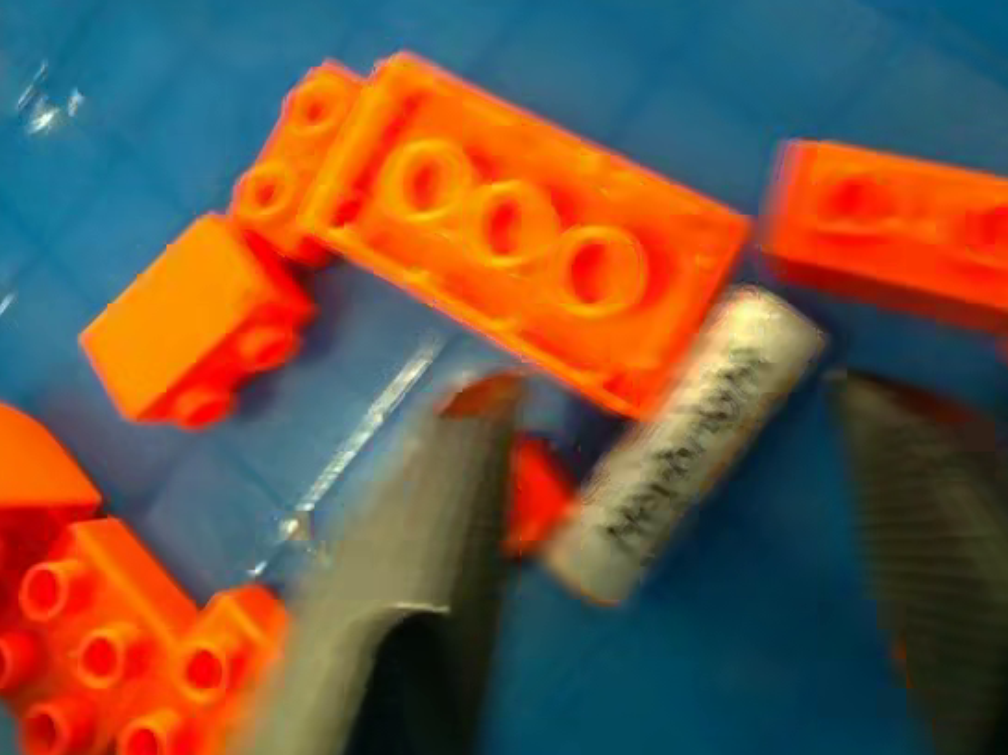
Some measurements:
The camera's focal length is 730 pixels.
how wide would u say the long orange brick near (516, 248) is
A. 3.3 centimeters
B. 6.8 centimeters
Answer:
A
teleop here, will the small orange brick near (172, 324) fit between the pads at 1.4 centimeters open?
A. Yes
B. No
Answer:
B
Guess the length of the small orange brick near (172, 324).
A. 3.9 centimeters
B. 1.1 centimeters
C. 7.5 centimeters
D. 2.0 centimeters
Answer:
A
